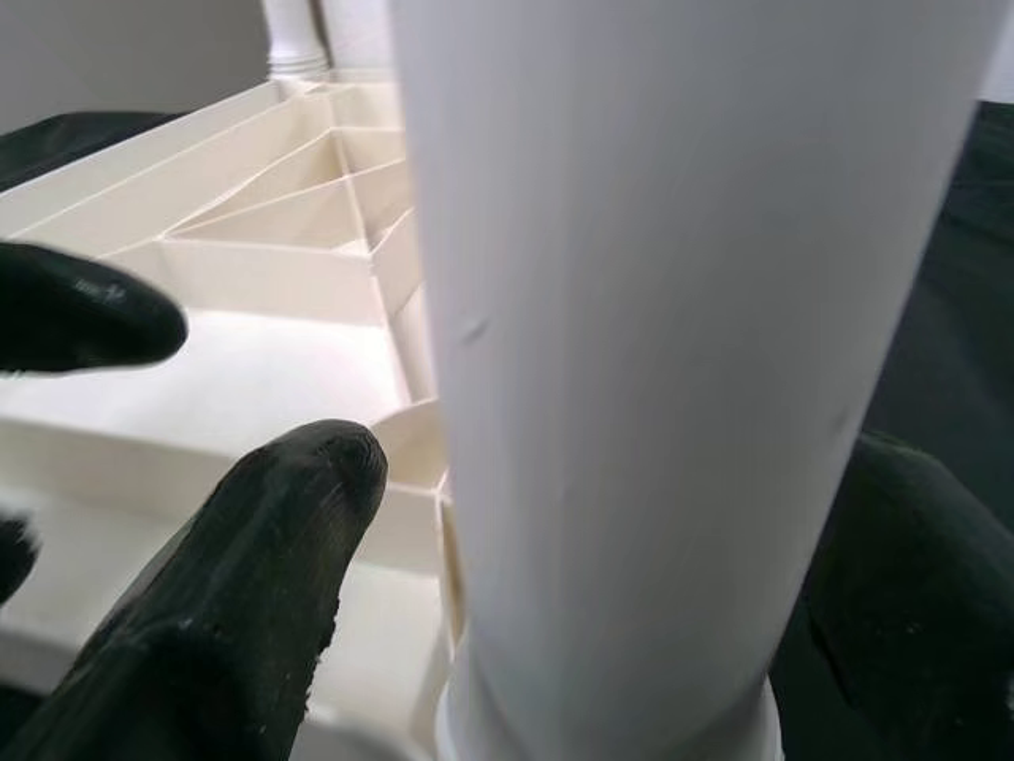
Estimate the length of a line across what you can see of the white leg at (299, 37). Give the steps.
Physical size ≈ 3.7 cm
Endpoints: (269, 41), (317, 36)
Size in pixels = sqrt((317 - 269)^2 + (41 - 36)^2) = 48 px
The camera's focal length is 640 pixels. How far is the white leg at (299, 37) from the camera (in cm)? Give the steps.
Distance = focal length * physical size / size in pixels = 640 * 3.7 / 48 = 49.3 cm
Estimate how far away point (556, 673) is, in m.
0.062
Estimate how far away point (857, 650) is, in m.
0.068
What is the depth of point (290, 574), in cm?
6.6
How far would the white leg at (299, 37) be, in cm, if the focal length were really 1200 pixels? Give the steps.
Distance = focal length * physical size / size in pixels = 1200 * 3.7 / 48 = 92.5 cm
